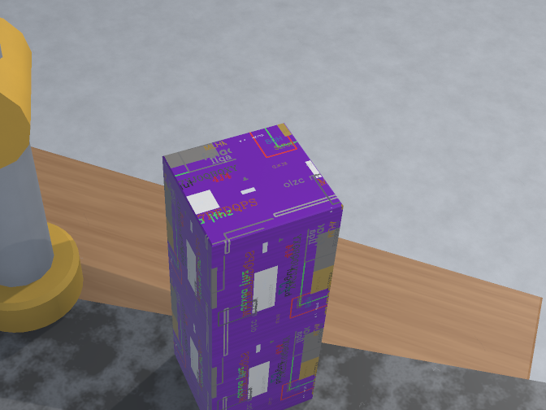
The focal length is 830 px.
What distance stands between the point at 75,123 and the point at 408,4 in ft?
3.612

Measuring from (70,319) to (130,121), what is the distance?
1535 mm

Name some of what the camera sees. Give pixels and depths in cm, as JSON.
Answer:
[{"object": "box", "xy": [249, 268], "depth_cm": 45.7}]

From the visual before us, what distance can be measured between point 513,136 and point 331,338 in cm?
165.1

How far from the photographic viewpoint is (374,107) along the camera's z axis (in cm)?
221.2

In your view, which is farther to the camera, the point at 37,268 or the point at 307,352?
the point at 37,268

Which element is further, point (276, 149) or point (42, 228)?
point (42, 228)

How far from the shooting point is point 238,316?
1.587 feet

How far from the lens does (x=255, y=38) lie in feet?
7.886

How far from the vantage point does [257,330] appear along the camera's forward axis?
19.82 inches

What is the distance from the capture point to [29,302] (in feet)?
1.979

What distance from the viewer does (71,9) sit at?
2463 millimetres

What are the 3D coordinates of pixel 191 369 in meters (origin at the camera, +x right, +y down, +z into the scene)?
(-0.056, 0.114, 0.574)

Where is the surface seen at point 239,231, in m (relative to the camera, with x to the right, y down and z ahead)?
(-0.018, 0.014, 0.437)

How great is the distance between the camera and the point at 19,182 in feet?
1.792

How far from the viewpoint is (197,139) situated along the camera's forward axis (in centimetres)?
209.1

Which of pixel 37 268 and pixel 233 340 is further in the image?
pixel 37 268

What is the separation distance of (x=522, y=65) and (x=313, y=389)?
6.495 feet
